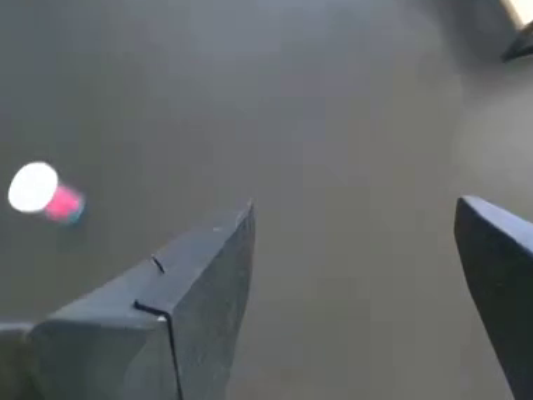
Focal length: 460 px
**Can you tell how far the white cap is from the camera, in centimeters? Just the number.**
30.6

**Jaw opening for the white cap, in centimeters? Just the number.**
2.8

